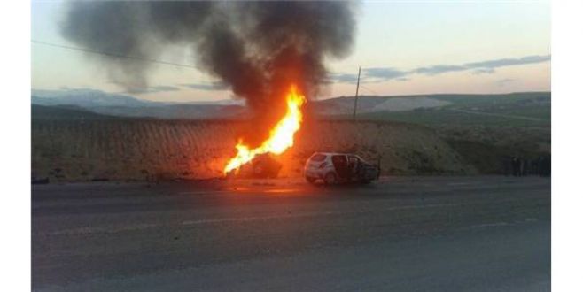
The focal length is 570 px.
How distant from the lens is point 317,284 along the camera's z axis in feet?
20.3

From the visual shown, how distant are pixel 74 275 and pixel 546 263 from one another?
5.94m

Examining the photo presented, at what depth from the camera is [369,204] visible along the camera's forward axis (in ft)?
44.7

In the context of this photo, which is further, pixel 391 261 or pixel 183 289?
pixel 391 261

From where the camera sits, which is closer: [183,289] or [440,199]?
[183,289]

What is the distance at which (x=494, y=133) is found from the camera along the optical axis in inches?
1927

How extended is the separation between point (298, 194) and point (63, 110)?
46.9 m

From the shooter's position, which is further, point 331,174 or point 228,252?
point 331,174

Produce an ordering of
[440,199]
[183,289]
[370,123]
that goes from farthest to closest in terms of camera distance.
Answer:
[370,123], [440,199], [183,289]

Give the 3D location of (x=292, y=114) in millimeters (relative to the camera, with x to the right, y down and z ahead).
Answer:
(52, -1232, 22438)

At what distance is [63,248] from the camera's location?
7.56 m

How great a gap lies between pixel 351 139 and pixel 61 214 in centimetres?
2653

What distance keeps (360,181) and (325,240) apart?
12.6 metres

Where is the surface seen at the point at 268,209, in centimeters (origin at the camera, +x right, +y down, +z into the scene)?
(-47, 133, 1202)

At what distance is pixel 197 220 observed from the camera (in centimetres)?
1020

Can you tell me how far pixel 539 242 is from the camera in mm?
9273

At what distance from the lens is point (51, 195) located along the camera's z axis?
46.8ft

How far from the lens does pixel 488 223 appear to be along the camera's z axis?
11.2m

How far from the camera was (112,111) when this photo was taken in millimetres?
56000

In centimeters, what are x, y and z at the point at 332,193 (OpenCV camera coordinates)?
(118, 136, 1639)

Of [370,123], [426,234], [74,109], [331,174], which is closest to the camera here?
[426,234]

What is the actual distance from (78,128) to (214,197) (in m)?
17.5

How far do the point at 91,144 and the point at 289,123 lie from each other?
10663mm
